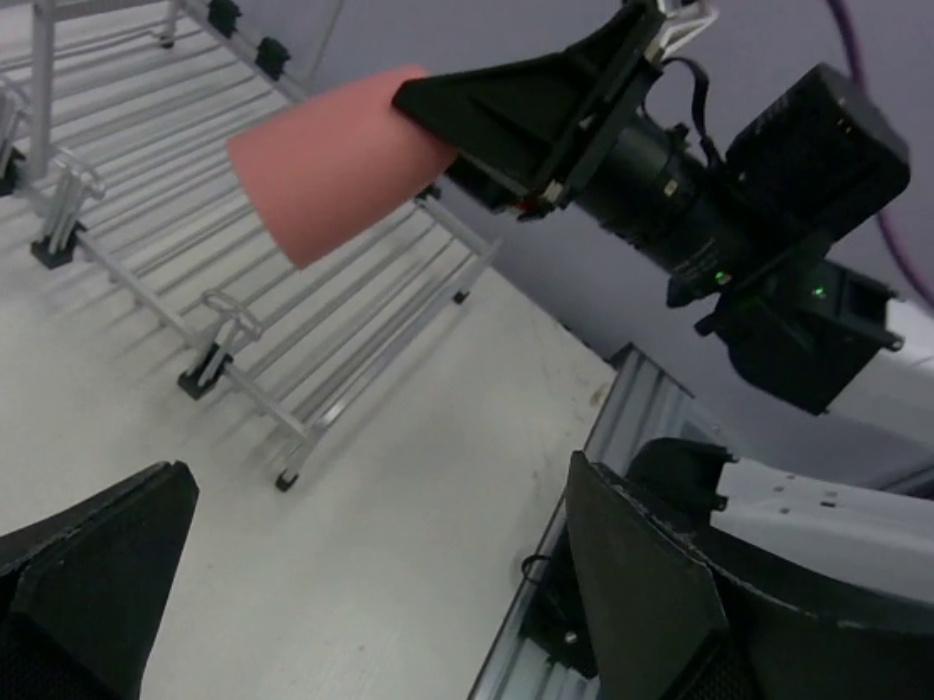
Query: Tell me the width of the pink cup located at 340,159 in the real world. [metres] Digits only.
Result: 0.090
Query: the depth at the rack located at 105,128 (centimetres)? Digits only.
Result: 59.1
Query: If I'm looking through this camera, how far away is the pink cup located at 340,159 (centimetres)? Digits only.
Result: 32.1
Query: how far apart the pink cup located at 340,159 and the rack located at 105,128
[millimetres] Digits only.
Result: 384
